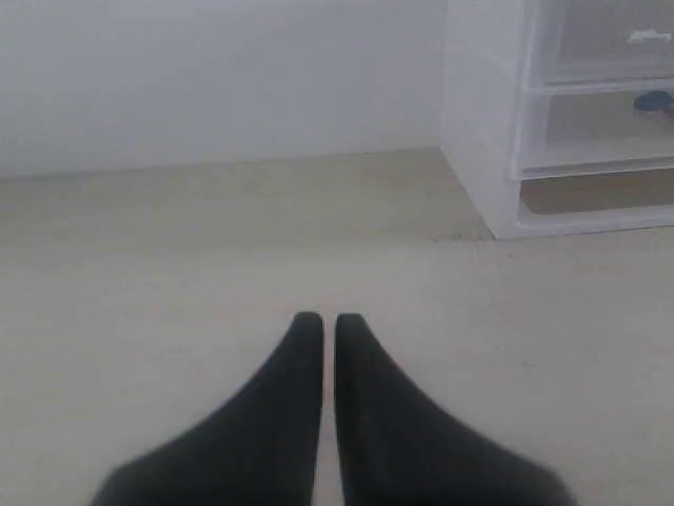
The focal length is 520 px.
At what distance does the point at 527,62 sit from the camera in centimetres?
34.3

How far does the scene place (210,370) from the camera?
0.977ft

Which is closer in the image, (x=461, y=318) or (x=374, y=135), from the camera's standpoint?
(x=461, y=318)

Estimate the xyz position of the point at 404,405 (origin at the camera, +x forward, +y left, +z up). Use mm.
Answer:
(76, -10, -26)

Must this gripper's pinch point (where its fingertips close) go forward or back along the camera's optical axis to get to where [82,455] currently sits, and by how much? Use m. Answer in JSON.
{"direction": "forward", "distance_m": 0.136}

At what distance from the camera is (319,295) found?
35.8cm

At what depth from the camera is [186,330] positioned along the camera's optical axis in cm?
33.1

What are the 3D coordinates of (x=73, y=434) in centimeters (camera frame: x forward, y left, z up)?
(26.8, 13.4, -10.5)

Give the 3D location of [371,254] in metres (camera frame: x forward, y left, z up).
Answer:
(0.404, -0.028, -0.020)

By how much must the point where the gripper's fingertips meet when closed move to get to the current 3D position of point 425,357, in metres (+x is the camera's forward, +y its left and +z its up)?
(0.188, -0.052, -0.044)

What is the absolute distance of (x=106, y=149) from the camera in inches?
21.63

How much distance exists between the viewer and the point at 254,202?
482 mm

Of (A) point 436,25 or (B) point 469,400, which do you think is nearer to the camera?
(B) point 469,400

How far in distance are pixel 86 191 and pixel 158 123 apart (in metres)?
0.10

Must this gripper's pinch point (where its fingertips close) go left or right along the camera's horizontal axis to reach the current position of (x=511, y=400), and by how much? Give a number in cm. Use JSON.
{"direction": "right", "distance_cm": 9.2}

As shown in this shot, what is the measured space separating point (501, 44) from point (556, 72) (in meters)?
0.04

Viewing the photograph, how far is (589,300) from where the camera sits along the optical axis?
333 mm

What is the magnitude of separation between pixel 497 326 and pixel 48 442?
25.8cm

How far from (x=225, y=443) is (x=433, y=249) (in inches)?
13.80

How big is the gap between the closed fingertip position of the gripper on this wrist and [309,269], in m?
0.27

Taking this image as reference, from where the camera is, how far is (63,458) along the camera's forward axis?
25.6 centimetres

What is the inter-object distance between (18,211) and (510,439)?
472 millimetres

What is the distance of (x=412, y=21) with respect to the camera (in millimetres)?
492

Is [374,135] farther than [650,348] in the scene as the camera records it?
Yes

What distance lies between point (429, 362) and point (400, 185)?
23.0 centimetres
